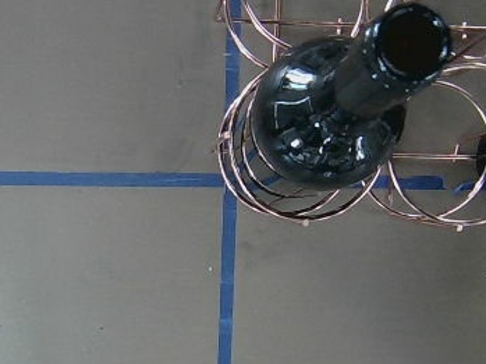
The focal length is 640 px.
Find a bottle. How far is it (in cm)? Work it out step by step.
Pixel: (327, 116)
Edge pixels: (287, 51), (404, 122)
Span in pixels = √((404 − 287)² + (122 − 51)²) = 137 px
True span ≈ 6.2 cm
Depth = focal length × true span ÷ span in pixels = 640 × 6.2 ÷ 137 = 29.0 cm
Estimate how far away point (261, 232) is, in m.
0.467
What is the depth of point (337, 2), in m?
0.444
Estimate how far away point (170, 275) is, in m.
0.472
